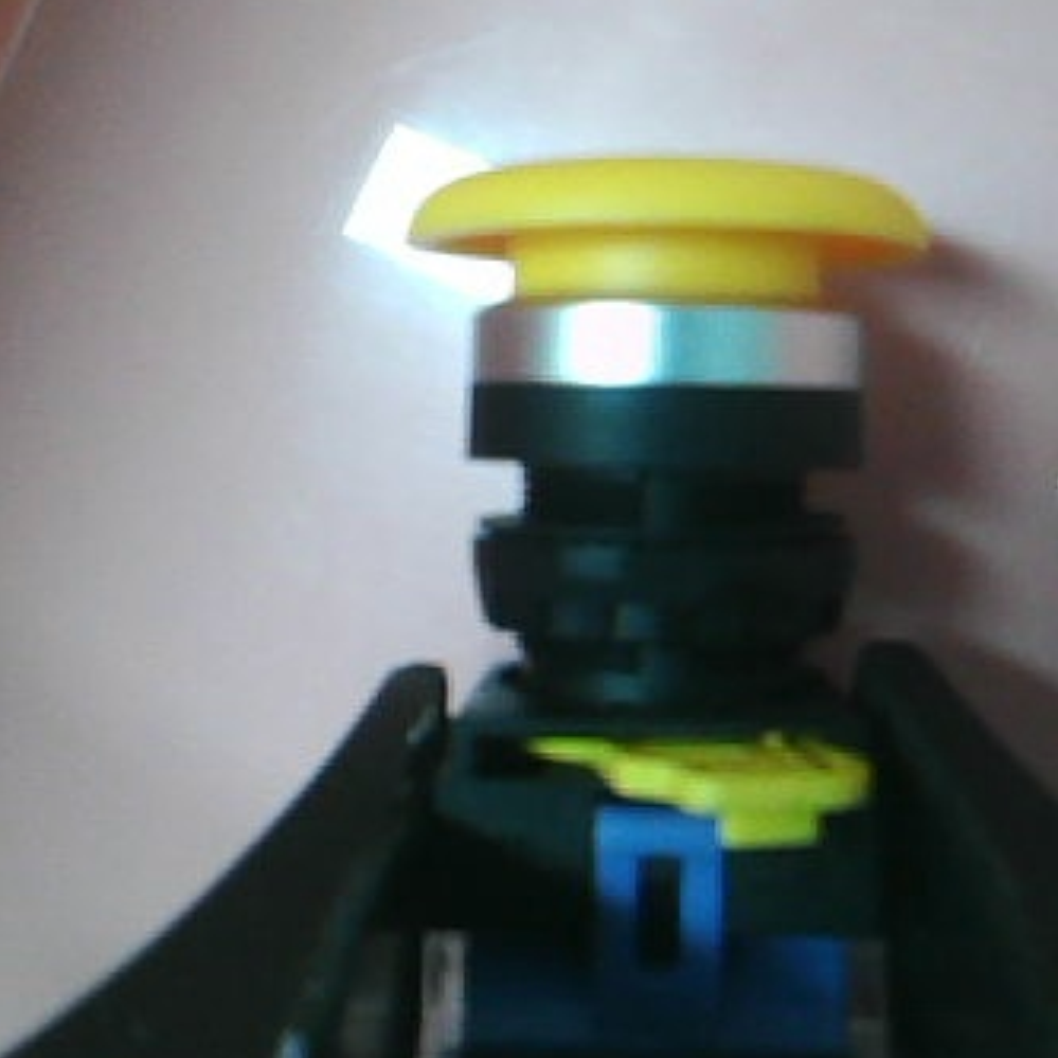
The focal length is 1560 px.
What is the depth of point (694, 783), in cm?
9.2
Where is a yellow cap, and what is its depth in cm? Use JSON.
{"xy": [665, 230], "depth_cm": 10.3}
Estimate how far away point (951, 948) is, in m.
0.085
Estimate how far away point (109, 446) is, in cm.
14.2
